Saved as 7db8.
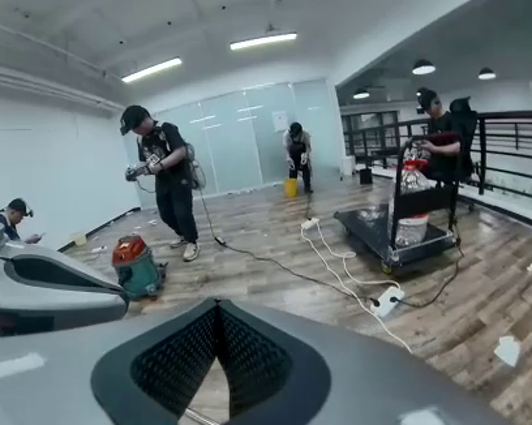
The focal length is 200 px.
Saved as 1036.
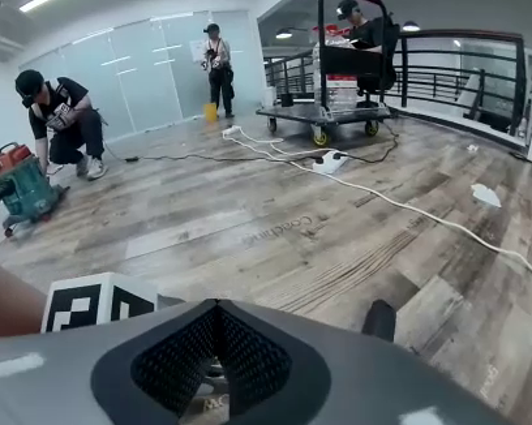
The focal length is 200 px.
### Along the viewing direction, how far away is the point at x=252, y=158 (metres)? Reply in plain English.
The point at x=252, y=158 has a depth from the camera of 1.06 metres.

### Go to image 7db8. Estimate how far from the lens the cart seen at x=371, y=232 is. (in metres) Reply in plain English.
The camera is separated from the cart seen at x=371, y=232 by 1.41 metres.

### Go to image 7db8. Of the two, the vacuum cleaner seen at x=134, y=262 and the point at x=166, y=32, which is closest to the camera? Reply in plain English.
Between the vacuum cleaner seen at x=134, y=262 and the point at x=166, y=32, the one more in the foreground is the vacuum cleaner seen at x=134, y=262.

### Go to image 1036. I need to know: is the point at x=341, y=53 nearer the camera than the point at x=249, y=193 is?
no

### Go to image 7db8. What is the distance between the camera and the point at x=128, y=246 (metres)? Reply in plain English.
The point at x=128, y=246 appears at a camera distance of 1.15 metres.

